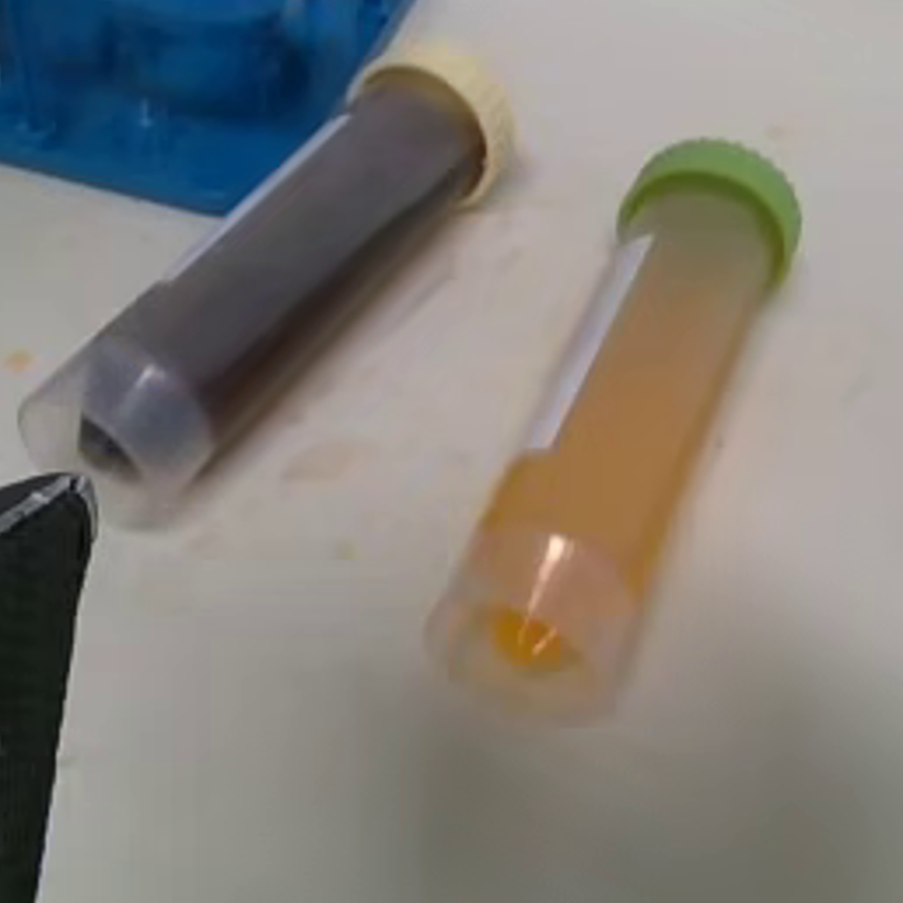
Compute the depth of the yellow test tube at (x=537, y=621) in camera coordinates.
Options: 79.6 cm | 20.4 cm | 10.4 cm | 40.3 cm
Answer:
20.4 cm
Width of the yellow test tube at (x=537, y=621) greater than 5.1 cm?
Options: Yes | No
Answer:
No
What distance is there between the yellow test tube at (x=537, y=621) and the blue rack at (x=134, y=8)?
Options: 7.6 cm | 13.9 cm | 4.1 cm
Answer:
13.9 cm
